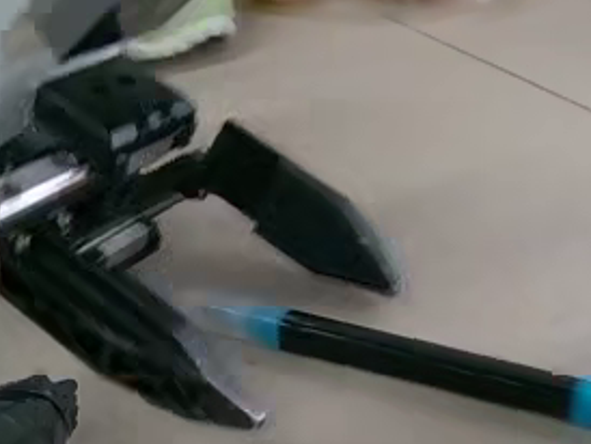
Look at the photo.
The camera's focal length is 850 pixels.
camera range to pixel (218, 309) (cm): 25
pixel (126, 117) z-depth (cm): 24
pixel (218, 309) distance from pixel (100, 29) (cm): 8
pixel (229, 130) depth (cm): 27
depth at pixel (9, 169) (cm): 23
